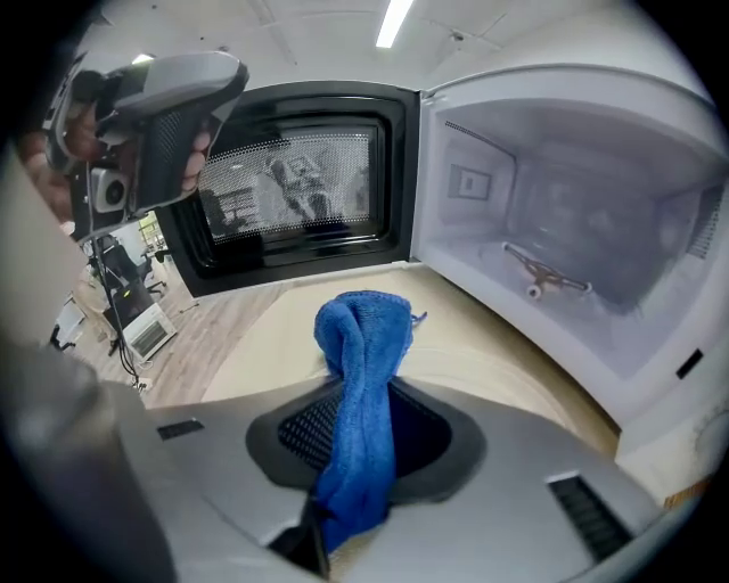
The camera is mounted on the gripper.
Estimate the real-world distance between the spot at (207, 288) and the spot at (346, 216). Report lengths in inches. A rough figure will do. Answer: 9 inches.
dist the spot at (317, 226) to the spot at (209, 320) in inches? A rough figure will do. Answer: 61 inches.
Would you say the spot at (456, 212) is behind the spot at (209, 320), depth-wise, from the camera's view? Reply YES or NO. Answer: NO.
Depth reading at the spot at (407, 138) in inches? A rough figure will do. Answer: 7 inches.
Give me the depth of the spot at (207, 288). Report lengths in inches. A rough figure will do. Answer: 8 inches.
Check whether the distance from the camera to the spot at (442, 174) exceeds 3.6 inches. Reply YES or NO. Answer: YES.
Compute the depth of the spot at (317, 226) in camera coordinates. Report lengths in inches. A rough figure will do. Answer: 9 inches.
